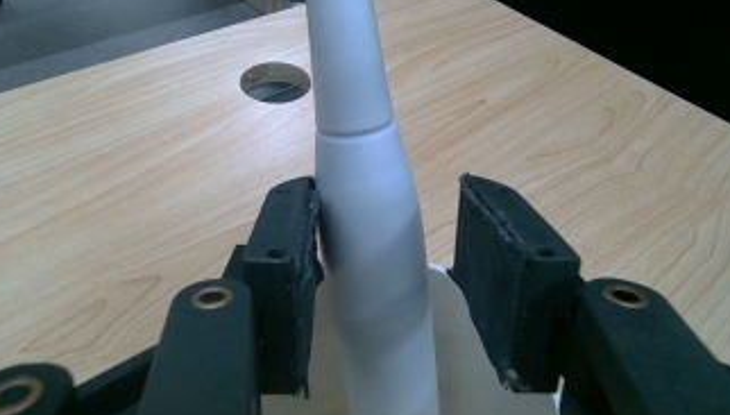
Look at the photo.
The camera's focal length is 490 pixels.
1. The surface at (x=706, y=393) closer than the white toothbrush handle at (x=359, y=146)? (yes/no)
Yes
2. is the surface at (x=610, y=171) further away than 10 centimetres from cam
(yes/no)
Yes
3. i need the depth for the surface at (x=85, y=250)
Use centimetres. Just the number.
23.0
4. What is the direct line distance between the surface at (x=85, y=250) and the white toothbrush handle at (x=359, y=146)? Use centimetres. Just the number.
19.6
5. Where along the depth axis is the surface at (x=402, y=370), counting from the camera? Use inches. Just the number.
4.4
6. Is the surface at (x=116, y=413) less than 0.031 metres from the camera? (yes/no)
No
